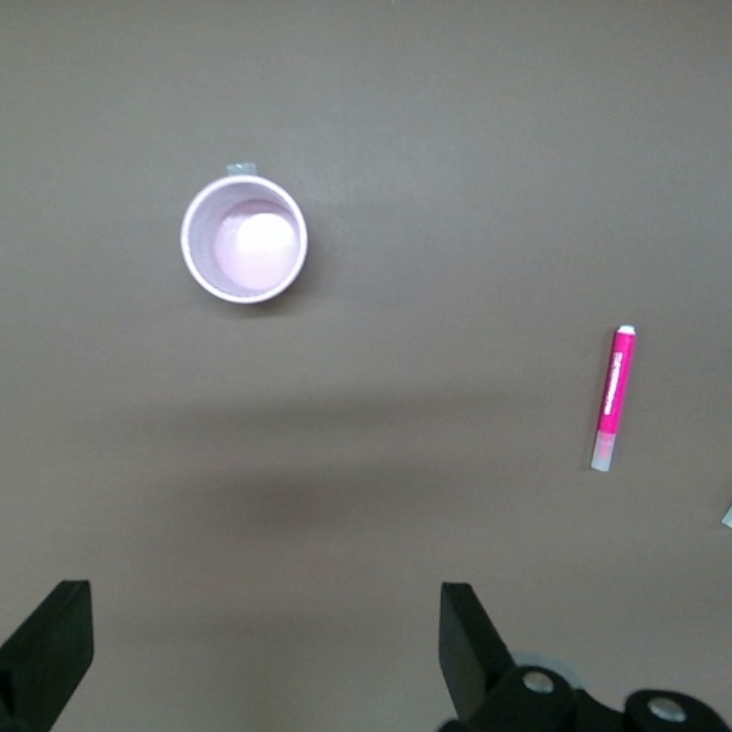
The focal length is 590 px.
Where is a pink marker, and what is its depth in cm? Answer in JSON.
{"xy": [616, 380], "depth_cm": 51.7}
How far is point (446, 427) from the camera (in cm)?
53.6
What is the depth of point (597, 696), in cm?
58.0
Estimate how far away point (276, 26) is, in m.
0.48
